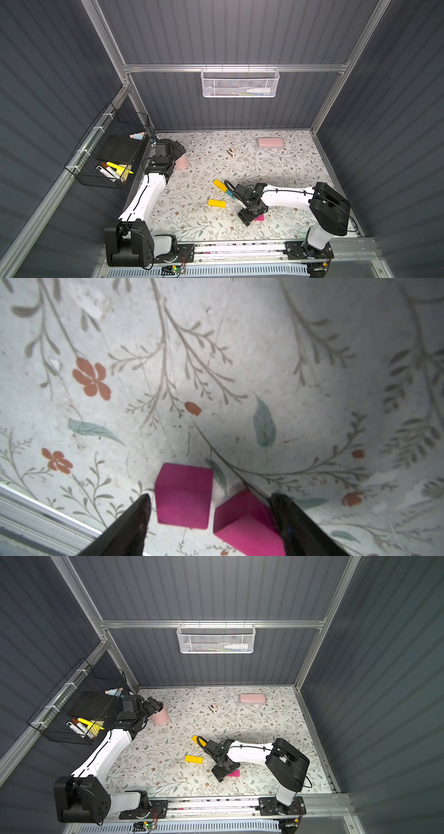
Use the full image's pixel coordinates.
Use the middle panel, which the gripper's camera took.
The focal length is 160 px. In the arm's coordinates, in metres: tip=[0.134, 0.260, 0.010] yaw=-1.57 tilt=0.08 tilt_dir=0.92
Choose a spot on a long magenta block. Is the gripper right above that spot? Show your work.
Long magenta block: pixel (245, 524)
Going straight down, the gripper lands at: (217, 497)
Gap right in the image: about 0.017 m
Gap up in the image: about -0.002 m
Image right, in the arm's axes = (cos(yaw), sin(yaw)) = (cos(-1.57), sin(-1.57)) = (0.001, -1.000)
Image up, in the arm's axes = (-sin(yaw), cos(yaw)) = (1.000, 0.001)
Move = gap right * image right + gap up * image up = 0.017 * (0.001, -1.000) + (-0.002) * (1.000, 0.001) = (-0.002, -0.017) m
Target = tip + move = (0.134, 0.260) + (-0.002, -0.017) = (0.132, 0.243) m
Distance to move = sqrt((-0.002)^2 + (-0.017)^2) = 0.017 m
Lined up (within 0.02 m)? 0.017 < 0.02, so yes
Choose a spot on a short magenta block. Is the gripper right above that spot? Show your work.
Short magenta block: pixel (184, 497)
Going straight down, the gripper lands at: (217, 497)
Gap right in the image: about -0.016 m
Gap up in the image: about 0.016 m
Image right, in the arm's axes = (cos(yaw), sin(yaw)) = (cos(-1.57), sin(-1.57)) = (0.001, -1.000)
Image up, in the arm's axes = (-sin(yaw), cos(yaw)) = (1.000, 0.001)
Move = gap right * image right + gap up * image up = -0.016 * (0.001, -1.000) + 0.016 * (1.000, 0.001) = (0.016, 0.016) m
Target = tip + move = (0.134, 0.260) + (0.016, 0.016) = (0.150, 0.276) m
Distance to move = sqrt(0.016^2 + 0.016^2) = 0.023 m
Lined up (within 0.02 m)? 0.023 >= 0.02, so no
